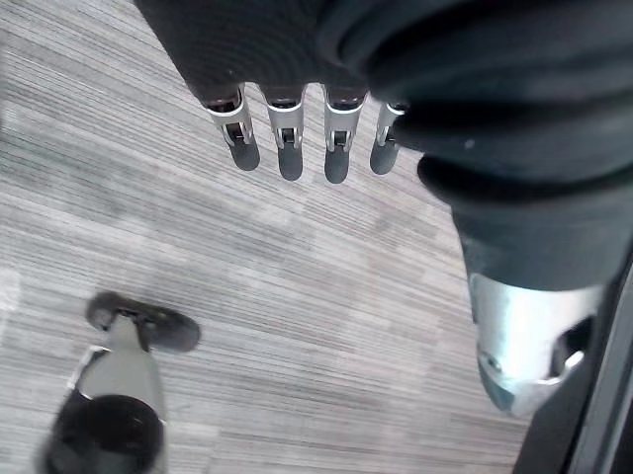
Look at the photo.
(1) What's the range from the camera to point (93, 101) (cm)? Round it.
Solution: Around 46 cm
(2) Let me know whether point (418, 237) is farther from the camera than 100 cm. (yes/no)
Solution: No
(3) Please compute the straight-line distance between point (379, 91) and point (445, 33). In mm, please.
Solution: Around 21 mm
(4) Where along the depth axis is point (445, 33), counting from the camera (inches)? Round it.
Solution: Around 2 in
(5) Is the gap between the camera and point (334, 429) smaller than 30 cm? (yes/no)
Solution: No
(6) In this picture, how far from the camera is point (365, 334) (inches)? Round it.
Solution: Around 28 in
